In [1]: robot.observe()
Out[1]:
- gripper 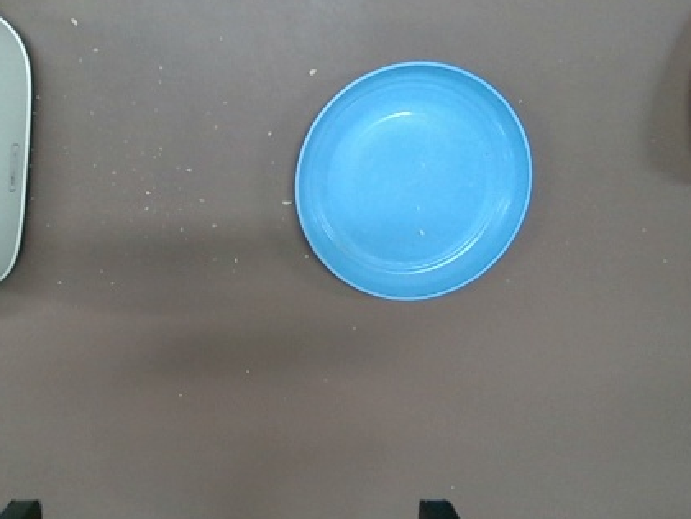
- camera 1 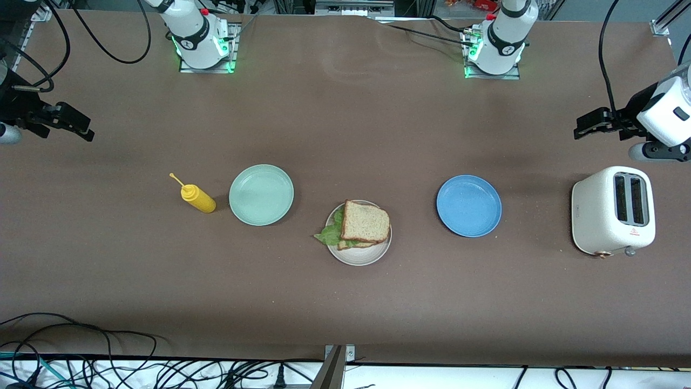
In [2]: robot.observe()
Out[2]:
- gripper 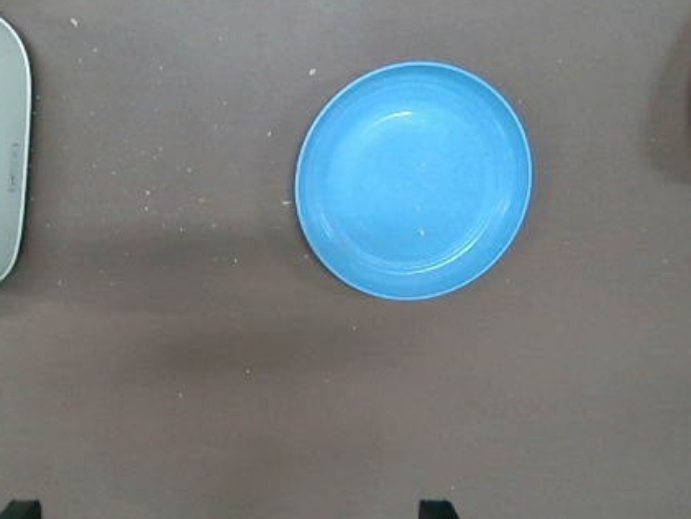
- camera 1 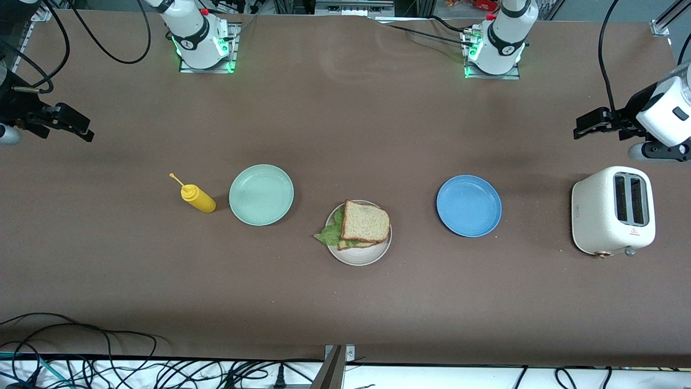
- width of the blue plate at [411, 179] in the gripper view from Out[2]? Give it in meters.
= 0.201
